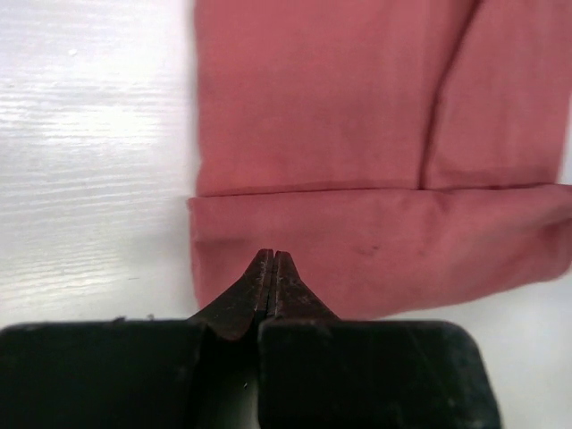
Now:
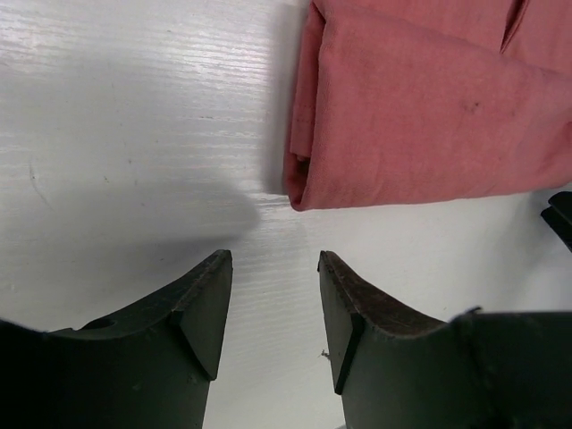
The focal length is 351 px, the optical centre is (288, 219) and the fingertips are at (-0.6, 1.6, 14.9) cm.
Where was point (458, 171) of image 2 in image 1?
[361, 308]
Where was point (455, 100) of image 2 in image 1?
[346, 248]
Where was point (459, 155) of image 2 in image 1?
[359, 296]
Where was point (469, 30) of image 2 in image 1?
[369, 169]
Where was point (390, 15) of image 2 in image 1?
[266, 185]
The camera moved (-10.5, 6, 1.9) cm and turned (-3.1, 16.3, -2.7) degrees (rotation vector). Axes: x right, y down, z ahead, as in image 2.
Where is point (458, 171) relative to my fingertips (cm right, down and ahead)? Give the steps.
Same point in image 1: (361, 308)
Lens distortion: small
Without the rotation = (361, 308) rotated by (3.1, -16.3, 2.7) degrees = (256, 288)
Parallax in x = 256 - 458 = -202 px
Pixels from centre = 256 - 288 = -32 px
Depth = (focal length * move right - pixels from centre * move ahead) / parallax = (351 * (-10.5) - (-32) * 1.9) / (-202) = (-3685.5 - (-60.8)) / (-202) = -3624.7 / (-202) = 17.9 cm
Right of the camera = (x - centre x) * depth / focal length = (458 - 288) * 17.9 / 351 = 8.7 cm
Down from the camera = (y - centre y) * depth / focal length = (171 - 219) * 17.9 / 351 = -2.4 cm
Offset = (right, down, depth) - fingertips = (8.7, -2.4, 17.9) - (-0.6, 1.6, 14.9) = (9.3, -4.0, 3.0) cm
Between the fingers? no
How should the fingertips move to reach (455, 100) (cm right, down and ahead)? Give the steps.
Same point in image 1: (346, 248)
Lens distortion: small
Without the rotation = (346, 248) rotated by (3.1, -16.3, 2.7) degrees = (244, 229)
Parallax in x = 244 - 455 = -211 px
Pixels from centre = 244 - 288 = -44 px
Depth = (focal length * move right - pixels from centre * move ahead) / parallax = (351 * (-10.5) - (-44) * 1.9) / (-211) = (-3685.5 - (-83.6)) / (-211) = -3601.9 / (-211) = 17.1 cm
Right of the camera = (x - centre x) * depth / focal length = (455 - 288) * 17.1 / 351 = 8.1 cm
Down from the camera = (y - centre y) * depth / focal length = (100 - 219) * 17.1 / 351 = -5.8 cm
Offset = (right, down, depth) - fingertips = (8.1, -5.8, 17.1) - (-0.6, 1.6, 14.9) = (8.7, -7.4, 2.2) cm
Between the fingers? no
